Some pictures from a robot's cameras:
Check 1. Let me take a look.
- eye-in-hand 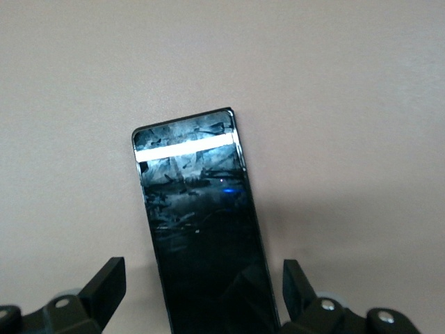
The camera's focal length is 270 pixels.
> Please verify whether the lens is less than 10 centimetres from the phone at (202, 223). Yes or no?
No.
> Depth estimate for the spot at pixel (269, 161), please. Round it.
The camera is separated from the spot at pixel (269, 161) by 19 centimetres.
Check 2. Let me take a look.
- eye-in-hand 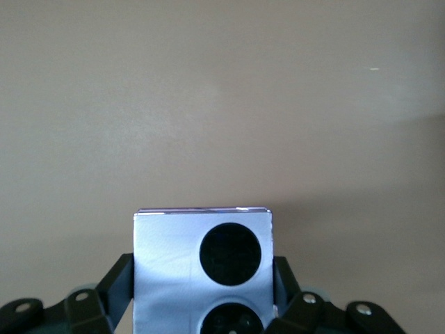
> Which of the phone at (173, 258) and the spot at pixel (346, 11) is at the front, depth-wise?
Comparing how far the phone at (173, 258) and the spot at pixel (346, 11) are from the camera, the nearer is the phone at (173, 258).
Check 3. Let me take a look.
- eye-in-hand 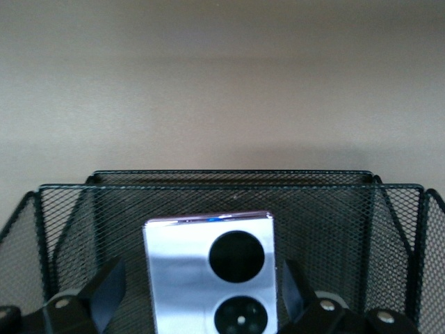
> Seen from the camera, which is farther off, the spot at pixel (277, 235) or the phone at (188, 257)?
Between the spot at pixel (277, 235) and the phone at (188, 257), the more distant from the lens is the spot at pixel (277, 235).
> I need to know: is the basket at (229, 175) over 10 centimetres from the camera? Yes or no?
Yes.
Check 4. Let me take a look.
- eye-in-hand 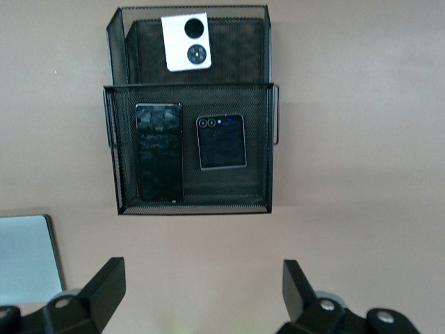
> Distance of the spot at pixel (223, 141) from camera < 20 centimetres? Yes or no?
No.
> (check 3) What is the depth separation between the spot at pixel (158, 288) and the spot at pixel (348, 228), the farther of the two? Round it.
The depth of the spot at pixel (348, 228) exceeds that of the spot at pixel (158, 288) by 8 centimetres.
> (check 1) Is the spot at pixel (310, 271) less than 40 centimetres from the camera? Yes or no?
Yes.
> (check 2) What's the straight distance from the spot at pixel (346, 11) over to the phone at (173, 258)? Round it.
The segment joining the spot at pixel (346, 11) and the phone at (173, 258) has a length of 34 centimetres.
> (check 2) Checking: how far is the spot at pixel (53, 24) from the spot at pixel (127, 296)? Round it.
From the spot at pixel (53, 24) to the spot at pixel (127, 296) it is 32 centimetres.
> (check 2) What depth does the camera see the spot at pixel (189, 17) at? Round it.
The camera sees the spot at pixel (189, 17) at a depth of 31 centimetres.
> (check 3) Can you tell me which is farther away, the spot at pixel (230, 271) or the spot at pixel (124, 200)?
Of the spot at pixel (230, 271) and the spot at pixel (124, 200), the one with the larger depth is the spot at pixel (124, 200).
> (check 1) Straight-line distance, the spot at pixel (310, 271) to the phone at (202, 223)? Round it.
Between the spot at pixel (310, 271) and the phone at (202, 223), the distance is 8 centimetres.
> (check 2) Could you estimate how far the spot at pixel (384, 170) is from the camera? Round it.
The range from the camera to the spot at pixel (384, 170) is 32 centimetres.
